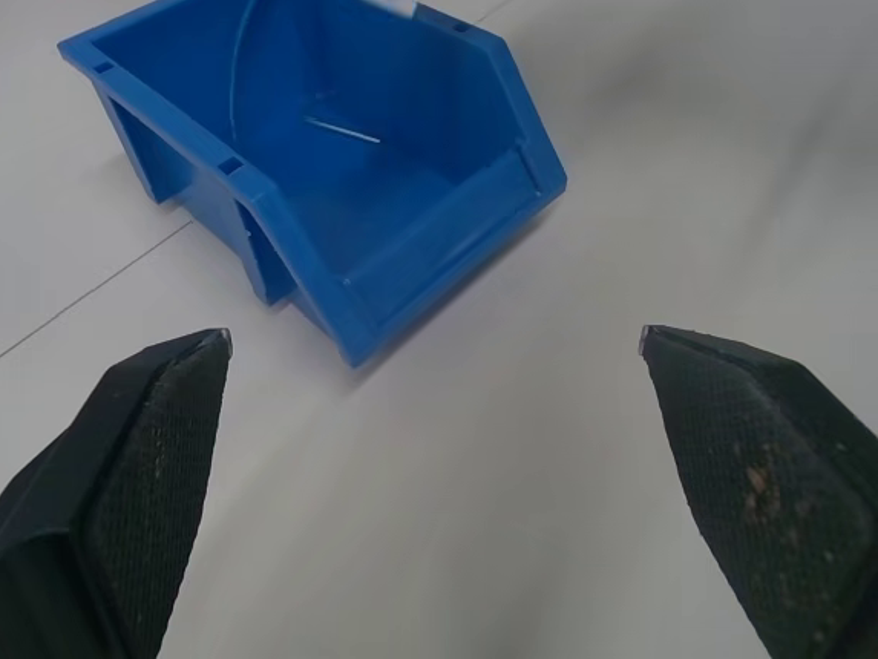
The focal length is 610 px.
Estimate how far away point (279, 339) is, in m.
0.250
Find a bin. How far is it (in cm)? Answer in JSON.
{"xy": [359, 284], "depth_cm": 21.2}
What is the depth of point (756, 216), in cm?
27.3
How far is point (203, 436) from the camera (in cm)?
8.9
